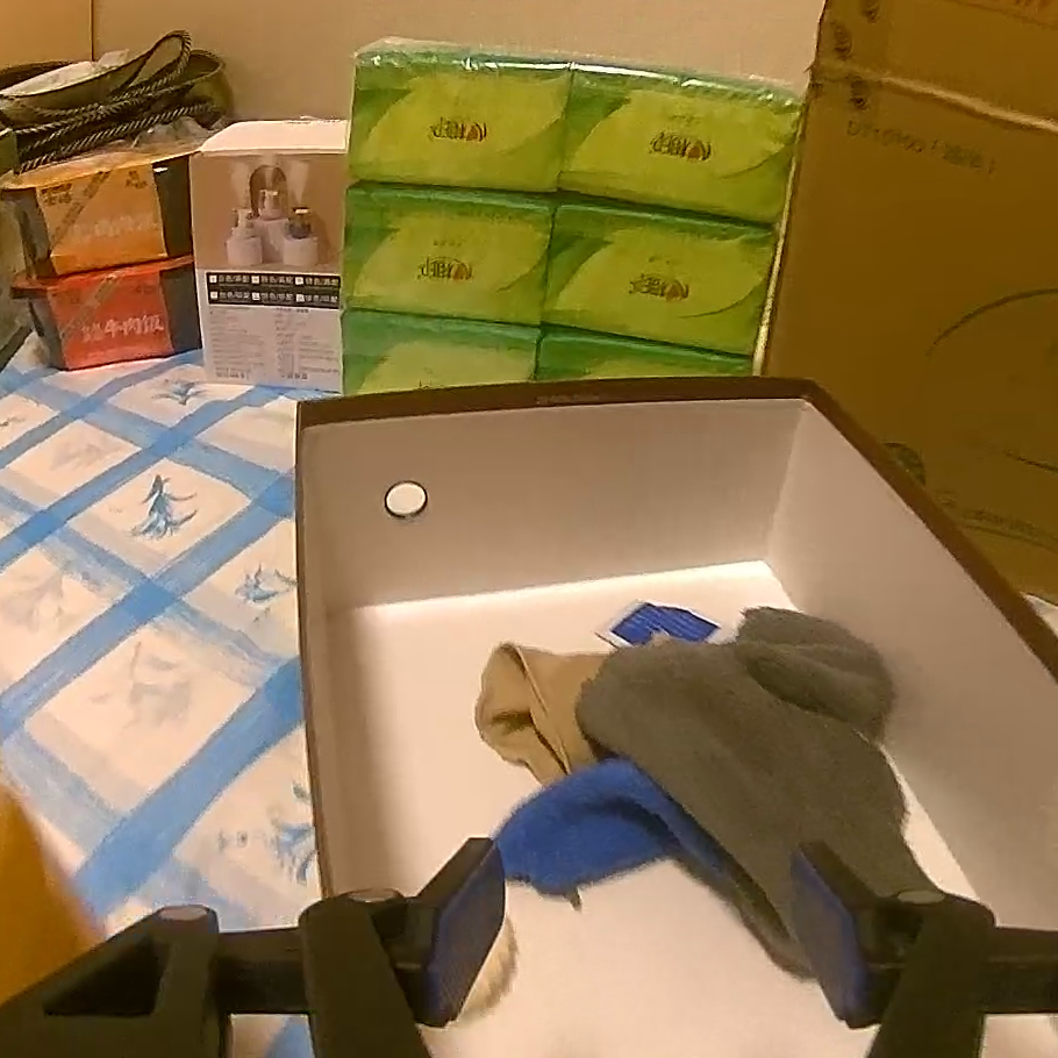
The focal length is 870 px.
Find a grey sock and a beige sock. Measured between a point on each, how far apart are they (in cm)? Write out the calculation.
Grey sock: at (744, 726), depth ≈ 30.1 cm
Beige sock: at (529, 702), depth ≈ 35.6 cm
Gap in the image plane ≈ 8.3 cm
Depth gap = 35.6 - 30.1 = 5.5 cm
Total distance = sqrt(gap in the image plane^2 + depth gap^2) = sqrt(8.3^2 + 5.5^2) = 10.0 cm
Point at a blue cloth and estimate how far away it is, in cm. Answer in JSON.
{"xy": [581, 830], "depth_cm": 31.6}
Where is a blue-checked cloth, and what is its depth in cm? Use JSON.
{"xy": [93, 609], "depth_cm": 38.6}
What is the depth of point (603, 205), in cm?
45.5
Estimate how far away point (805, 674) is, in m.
0.317
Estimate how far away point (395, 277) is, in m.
0.483
